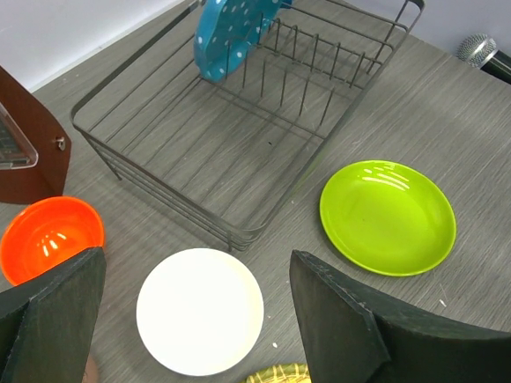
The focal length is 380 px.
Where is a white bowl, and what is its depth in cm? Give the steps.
Position in the image: (201, 308)
Endpoints: (199, 248), (199, 375)
Apparent size = 375 - 248 = 127 px
True size ≈ 11.6 cm
Depth = focal length · true size / apparent size = 380 · 11.6 / 127 = 34.7 cm
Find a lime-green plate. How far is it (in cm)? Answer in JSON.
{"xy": [385, 209], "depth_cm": 45.7}
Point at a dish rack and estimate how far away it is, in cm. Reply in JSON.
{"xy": [214, 143], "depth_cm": 52.2}
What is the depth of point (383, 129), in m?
0.520
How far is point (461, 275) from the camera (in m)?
0.418
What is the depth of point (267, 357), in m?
0.388
